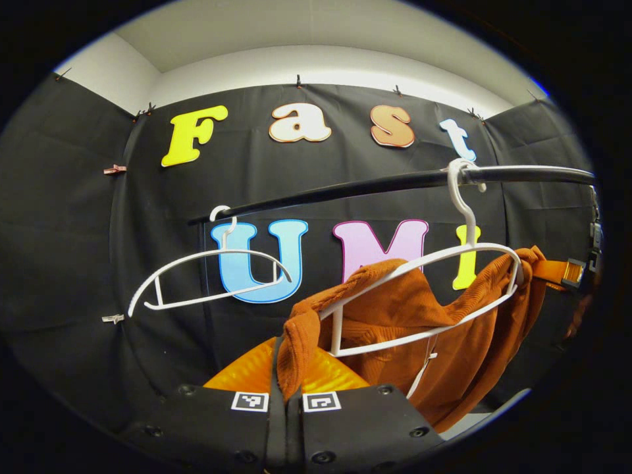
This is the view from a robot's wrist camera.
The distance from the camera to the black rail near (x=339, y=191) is 238 mm.
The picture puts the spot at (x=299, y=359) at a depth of 92 mm.
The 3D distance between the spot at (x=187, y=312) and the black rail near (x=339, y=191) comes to 746 mm.
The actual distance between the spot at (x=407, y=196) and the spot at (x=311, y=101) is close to 594 mm.
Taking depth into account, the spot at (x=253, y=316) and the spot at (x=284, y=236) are 329 mm apart.
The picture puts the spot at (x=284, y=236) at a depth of 671 mm.
